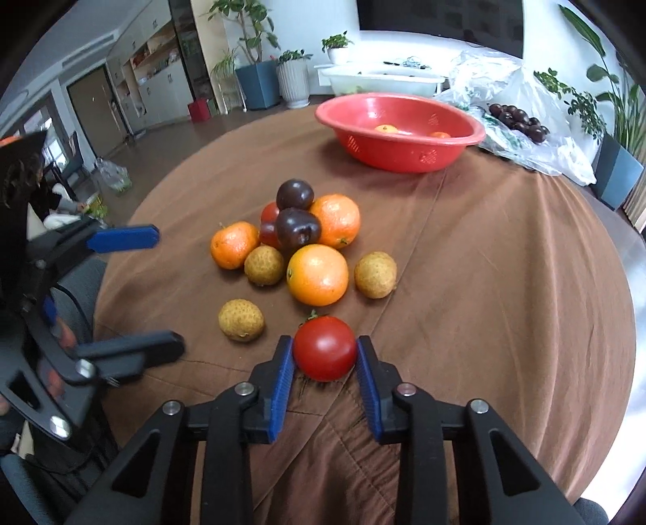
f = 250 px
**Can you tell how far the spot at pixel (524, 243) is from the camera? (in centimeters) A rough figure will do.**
16 cm

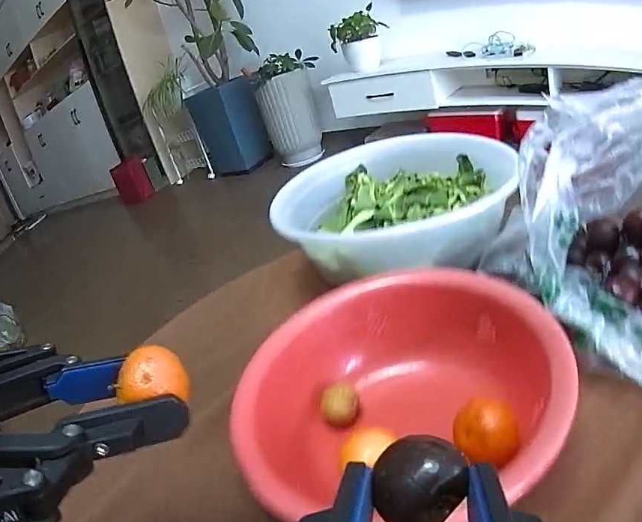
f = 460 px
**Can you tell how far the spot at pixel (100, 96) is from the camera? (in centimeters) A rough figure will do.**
299 cm

